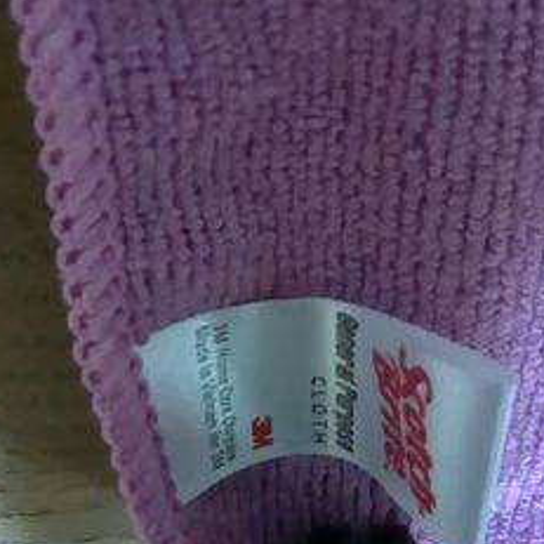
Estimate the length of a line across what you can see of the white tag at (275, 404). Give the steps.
True size ≈ 3.9 cm
Opposite edges: (149, 382), (503, 444)
Size in pixels = √((503 - 149)² + (444 - 382)²) = 359 px
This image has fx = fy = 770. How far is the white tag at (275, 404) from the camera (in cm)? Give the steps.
Distance from the camera = focal length · true size / size in pixels = 770 · 3.9 / 359 = 8.4 cm
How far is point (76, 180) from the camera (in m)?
0.067
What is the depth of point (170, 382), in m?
0.079
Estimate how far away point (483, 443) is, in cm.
8.4
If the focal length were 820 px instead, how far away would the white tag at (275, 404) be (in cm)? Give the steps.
Distance from the camera = focal length · true size / size in pixels = 820 · 3.9 / 359 = 8.9 cm
